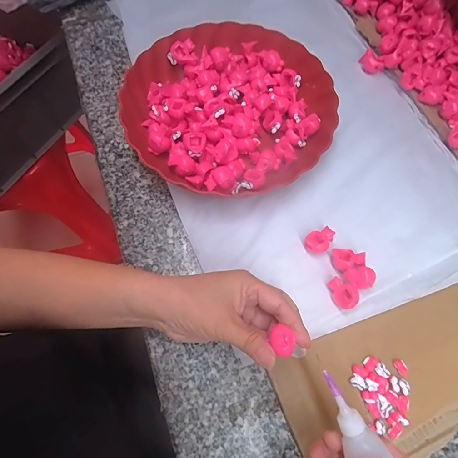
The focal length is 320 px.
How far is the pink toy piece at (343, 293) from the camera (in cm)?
32.3
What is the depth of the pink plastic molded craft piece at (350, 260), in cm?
33.9
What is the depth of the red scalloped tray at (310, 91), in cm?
39.8
